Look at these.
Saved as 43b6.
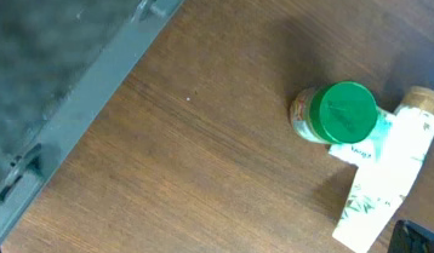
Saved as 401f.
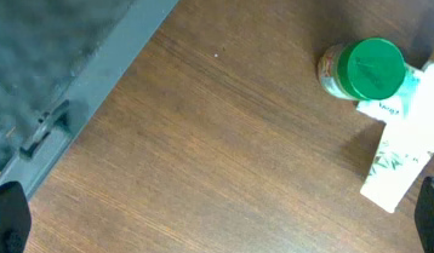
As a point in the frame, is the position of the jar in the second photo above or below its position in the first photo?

above

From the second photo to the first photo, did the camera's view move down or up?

up

